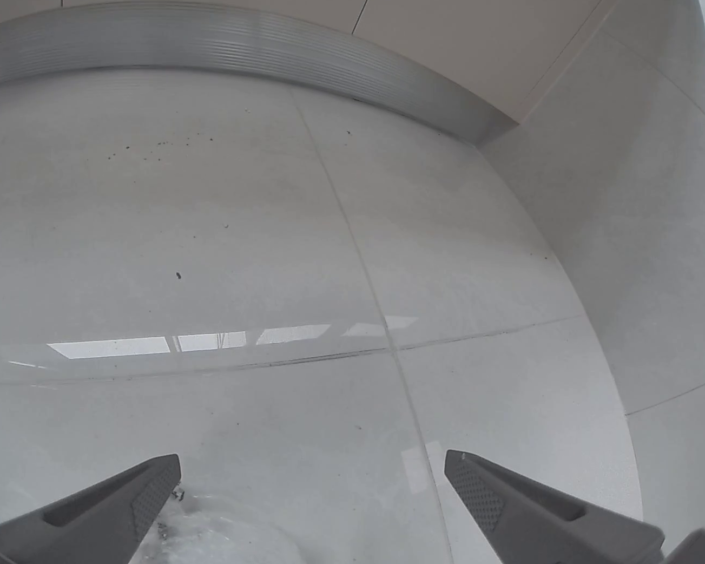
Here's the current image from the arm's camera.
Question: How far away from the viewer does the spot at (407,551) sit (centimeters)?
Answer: It's about 12.2 cm away.

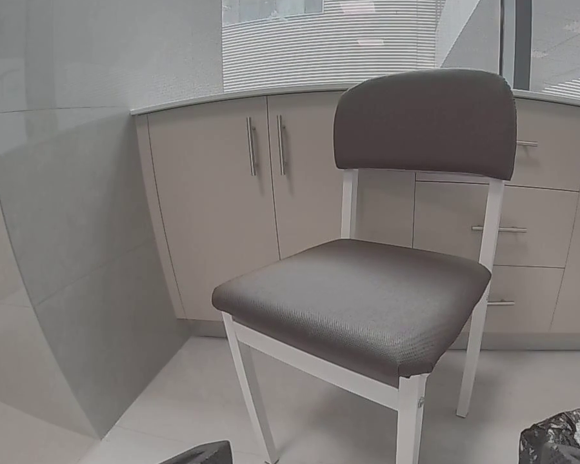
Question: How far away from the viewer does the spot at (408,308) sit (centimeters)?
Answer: It's about 40.9 cm away.

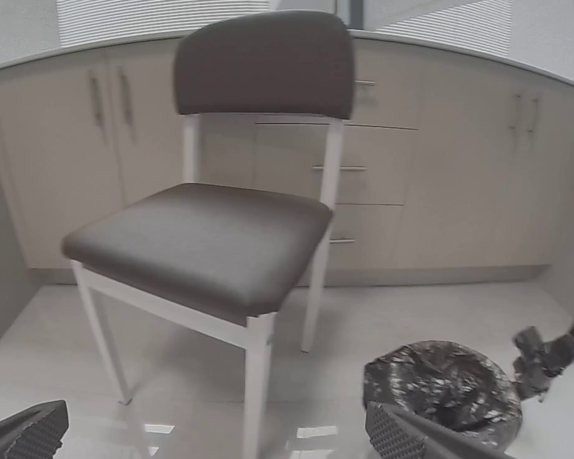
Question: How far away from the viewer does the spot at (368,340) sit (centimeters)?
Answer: It's about 91.8 cm away.

